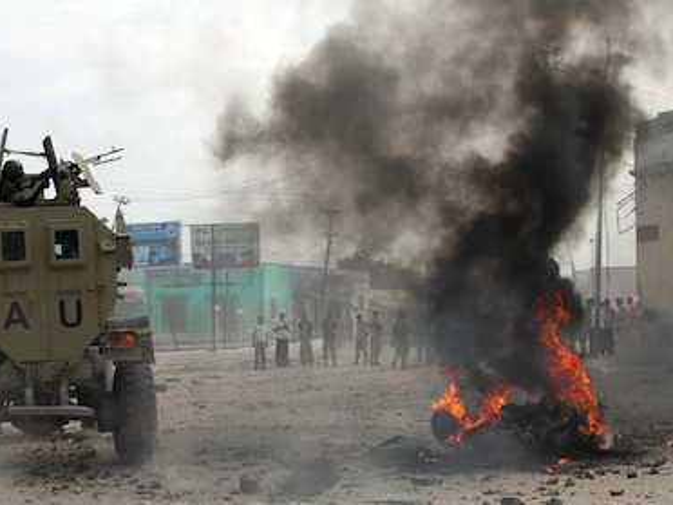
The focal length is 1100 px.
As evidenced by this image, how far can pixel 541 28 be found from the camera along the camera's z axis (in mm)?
12626

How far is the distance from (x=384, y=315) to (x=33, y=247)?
37.3 metres

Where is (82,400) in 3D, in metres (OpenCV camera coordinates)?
(-2.53, 1.48, 10.90)

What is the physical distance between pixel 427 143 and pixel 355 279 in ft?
127

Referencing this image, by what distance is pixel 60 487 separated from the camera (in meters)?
9.60

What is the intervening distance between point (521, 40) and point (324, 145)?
262 cm

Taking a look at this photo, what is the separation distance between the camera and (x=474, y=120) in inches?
493

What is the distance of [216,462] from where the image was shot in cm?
1068

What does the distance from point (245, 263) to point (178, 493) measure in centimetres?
3494

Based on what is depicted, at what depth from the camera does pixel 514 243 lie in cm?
1172

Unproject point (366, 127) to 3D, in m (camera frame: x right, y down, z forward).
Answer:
(0.35, -1.47, 13.00)

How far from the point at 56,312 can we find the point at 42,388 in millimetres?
743

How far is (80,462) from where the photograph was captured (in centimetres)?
1110

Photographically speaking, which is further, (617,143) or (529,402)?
(617,143)

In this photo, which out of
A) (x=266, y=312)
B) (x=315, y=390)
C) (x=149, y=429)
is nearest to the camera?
(x=149, y=429)

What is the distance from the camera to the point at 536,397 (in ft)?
37.0

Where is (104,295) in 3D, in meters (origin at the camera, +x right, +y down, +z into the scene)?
(-2.20, 0.41, 10.38)

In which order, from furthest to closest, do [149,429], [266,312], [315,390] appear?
[266,312], [315,390], [149,429]

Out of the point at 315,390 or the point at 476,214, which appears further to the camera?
the point at 315,390

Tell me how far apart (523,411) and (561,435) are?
45 cm

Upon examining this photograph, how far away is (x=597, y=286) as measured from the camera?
26236mm

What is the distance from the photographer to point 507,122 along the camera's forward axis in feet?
40.7

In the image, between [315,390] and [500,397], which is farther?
[315,390]
